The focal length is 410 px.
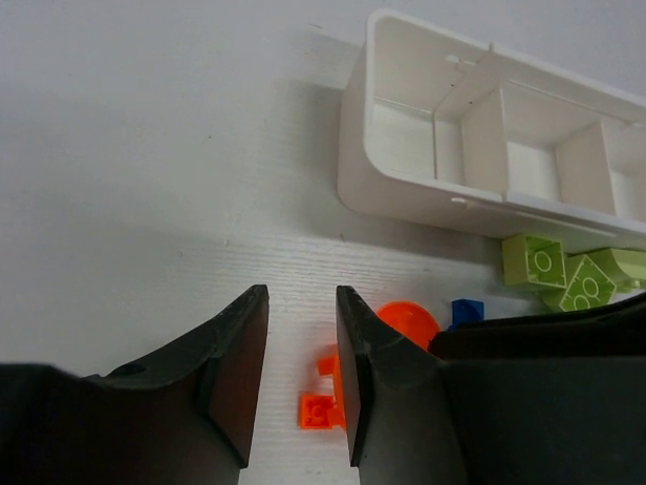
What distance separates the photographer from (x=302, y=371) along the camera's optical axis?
209mm

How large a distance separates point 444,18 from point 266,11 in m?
0.144

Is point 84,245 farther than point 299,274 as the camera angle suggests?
No

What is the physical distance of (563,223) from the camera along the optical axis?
0.232m

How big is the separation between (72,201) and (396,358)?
18.2cm

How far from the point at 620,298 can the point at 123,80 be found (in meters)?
0.358

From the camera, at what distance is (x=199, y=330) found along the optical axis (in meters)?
0.100

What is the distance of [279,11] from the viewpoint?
269mm

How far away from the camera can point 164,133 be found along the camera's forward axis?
22.0 centimetres

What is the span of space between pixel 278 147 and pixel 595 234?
0.649ft

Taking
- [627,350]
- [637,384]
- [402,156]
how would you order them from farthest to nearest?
[402,156]
[627,350]
[637,384]

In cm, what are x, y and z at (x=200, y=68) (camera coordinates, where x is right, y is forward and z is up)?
(-7.1, 23.8, 10.0)

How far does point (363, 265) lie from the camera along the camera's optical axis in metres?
0.237

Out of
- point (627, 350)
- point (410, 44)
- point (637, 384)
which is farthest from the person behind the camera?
point (410, 44)

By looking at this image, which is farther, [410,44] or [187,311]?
[410,44]

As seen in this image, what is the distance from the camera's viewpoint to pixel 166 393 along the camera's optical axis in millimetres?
55

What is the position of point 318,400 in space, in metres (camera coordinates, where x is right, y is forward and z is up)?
(-0.002, 0.204, -0.079)

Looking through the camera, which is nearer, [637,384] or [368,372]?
[637,384]

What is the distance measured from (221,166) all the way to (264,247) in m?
0.051

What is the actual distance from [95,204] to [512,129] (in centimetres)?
27.2

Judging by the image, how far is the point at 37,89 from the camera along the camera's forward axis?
0.204 metres

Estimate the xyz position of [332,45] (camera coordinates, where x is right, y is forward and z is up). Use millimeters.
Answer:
(7, 275, 131)

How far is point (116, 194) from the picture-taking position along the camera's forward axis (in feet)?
0.666
